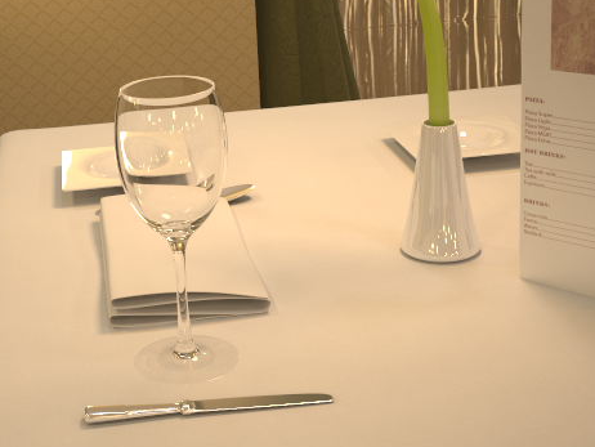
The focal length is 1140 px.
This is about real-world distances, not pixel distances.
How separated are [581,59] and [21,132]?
0.88m

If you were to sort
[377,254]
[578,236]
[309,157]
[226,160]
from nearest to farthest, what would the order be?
[226,160], [578,236], [377,254], [309,157]

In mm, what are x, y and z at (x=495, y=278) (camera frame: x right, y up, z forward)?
(177, -49, 1074)

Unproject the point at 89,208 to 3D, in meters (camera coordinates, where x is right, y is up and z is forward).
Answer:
(-0.24, 0.02, 1.29)

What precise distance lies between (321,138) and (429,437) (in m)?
0.73

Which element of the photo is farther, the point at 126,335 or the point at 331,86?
the point at 331,86

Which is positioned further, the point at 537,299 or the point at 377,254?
the point at 377,254

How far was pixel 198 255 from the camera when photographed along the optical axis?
110 centimetres

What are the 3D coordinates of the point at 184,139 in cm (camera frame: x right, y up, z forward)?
(-8, 6, 83)

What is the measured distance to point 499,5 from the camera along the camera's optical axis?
4034mm

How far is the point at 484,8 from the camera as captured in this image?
404 cm

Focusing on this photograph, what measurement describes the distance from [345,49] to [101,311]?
2.94 metres

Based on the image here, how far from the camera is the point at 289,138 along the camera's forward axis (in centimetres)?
152

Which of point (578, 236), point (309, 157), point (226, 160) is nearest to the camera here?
point (226, 160)

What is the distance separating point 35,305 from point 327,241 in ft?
1.00

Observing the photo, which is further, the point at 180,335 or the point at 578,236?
the point at 578,236

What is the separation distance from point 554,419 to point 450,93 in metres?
0.91

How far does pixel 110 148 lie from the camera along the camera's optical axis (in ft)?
4.67

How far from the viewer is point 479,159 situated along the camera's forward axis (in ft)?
4.61

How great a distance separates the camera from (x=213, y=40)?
12.1 feet

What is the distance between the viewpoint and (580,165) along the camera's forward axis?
1.00 m

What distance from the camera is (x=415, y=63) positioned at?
13.3ft

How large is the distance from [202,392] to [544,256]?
347 mm
